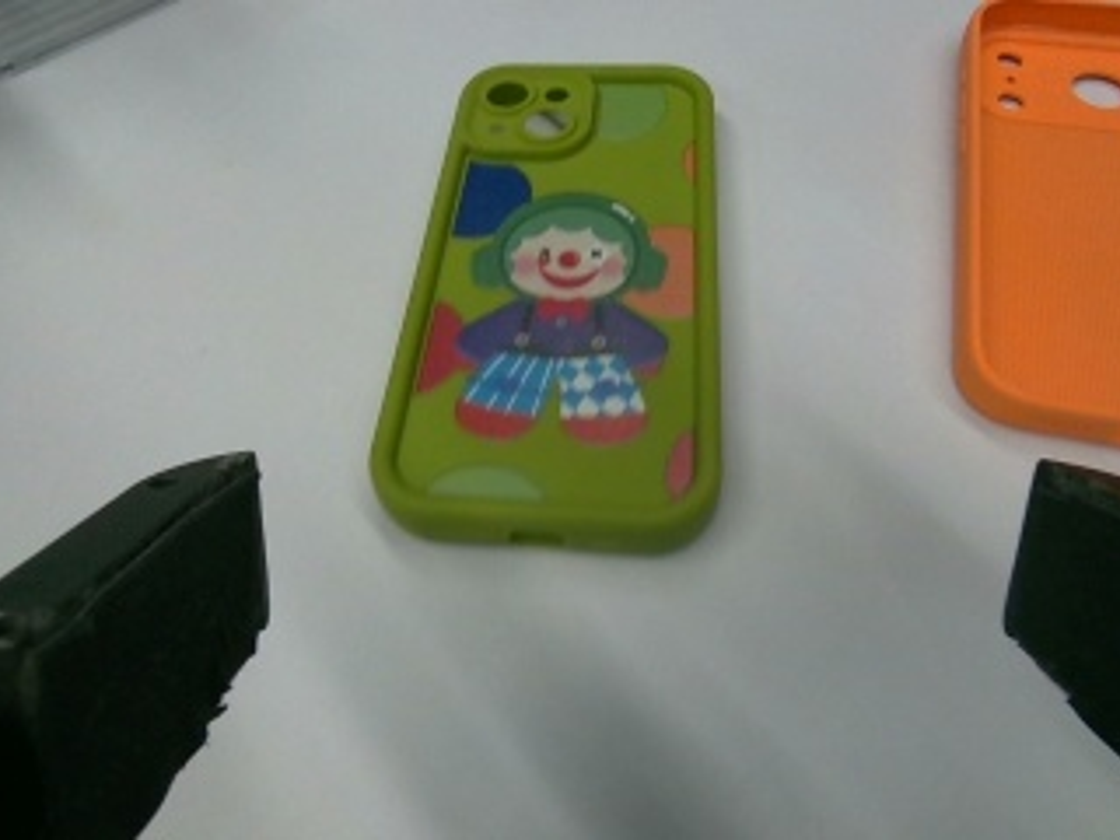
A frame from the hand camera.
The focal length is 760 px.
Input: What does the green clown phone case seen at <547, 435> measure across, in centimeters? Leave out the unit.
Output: 7.5
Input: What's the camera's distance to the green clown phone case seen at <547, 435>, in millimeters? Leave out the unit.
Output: 167
